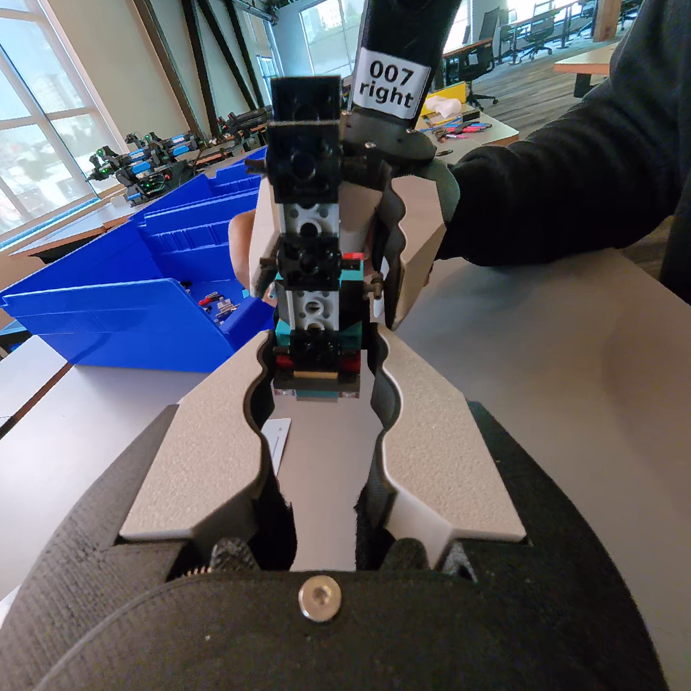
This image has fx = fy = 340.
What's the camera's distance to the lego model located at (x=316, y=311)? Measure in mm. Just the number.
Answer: 110
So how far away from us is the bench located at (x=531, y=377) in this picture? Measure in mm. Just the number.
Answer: 228
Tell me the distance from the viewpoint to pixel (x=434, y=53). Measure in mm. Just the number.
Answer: 188
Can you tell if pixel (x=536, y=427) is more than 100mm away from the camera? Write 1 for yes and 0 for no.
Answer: 1
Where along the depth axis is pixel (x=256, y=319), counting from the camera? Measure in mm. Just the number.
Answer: 293
